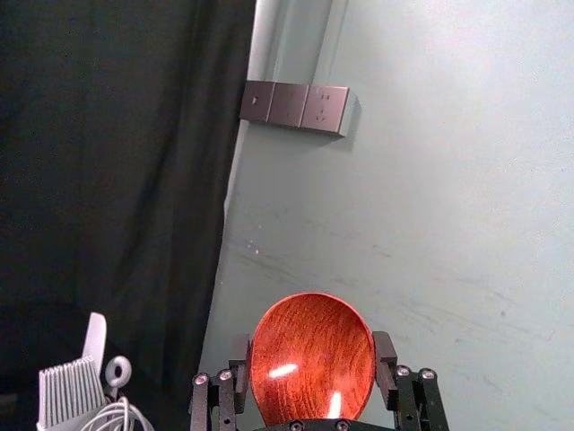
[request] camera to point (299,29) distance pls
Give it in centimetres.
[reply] 75.9 cm
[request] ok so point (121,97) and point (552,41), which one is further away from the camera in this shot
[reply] point (121,97)
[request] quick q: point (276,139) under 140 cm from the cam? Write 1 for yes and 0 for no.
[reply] 1
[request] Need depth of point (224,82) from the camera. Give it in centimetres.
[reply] 79.5 cm
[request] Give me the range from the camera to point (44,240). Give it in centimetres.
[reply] 68.1 cm
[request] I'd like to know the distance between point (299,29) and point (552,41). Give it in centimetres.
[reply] 46.2 cm
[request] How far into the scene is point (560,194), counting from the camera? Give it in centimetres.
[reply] 51.2 cm
